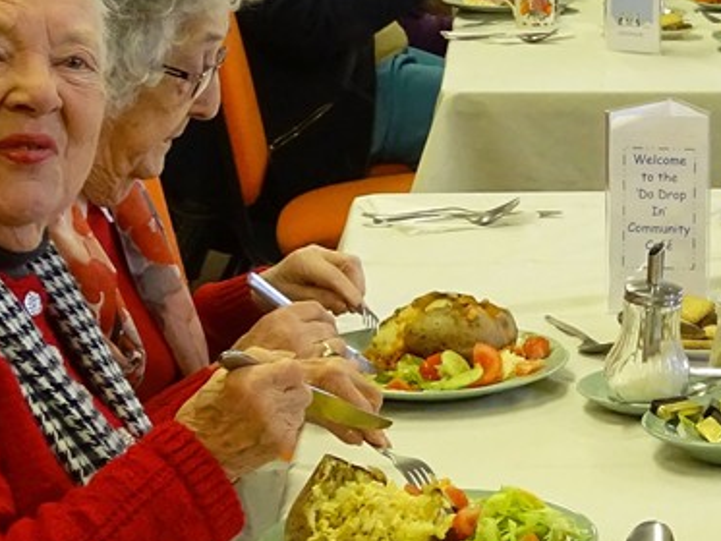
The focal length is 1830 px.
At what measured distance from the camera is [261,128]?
3.70m

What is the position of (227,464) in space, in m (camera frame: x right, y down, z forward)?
(-0.10, 0.15, 1.43)

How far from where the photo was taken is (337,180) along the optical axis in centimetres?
384

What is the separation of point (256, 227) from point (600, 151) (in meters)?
0.90

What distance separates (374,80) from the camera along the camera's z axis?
3992 mm

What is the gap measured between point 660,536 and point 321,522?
27 cm

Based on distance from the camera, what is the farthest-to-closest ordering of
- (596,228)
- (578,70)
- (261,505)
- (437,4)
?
(437,4) > (578,70) > (596,228) > (261,505)

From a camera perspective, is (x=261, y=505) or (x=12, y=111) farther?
(x=261, y=505)

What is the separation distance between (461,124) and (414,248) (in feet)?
2.55

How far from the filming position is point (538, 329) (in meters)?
2.05

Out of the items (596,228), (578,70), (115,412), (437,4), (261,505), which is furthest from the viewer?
(437,4)

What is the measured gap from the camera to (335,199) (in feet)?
12.0

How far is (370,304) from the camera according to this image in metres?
2.16

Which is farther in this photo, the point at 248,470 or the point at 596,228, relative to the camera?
the point at 596,228

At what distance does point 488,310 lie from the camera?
6.24ft

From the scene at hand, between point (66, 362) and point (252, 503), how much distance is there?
460 millimetres

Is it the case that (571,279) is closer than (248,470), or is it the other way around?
(248,470)

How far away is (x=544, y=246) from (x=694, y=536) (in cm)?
96

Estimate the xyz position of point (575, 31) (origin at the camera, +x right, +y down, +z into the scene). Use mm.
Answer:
(442, -491, 3751)

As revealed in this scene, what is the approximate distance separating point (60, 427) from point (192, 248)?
2266 mm

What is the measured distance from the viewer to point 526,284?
2227mm

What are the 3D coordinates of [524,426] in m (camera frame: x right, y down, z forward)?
(0.16, 0.15, 1.74)

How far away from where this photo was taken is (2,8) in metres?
1.46
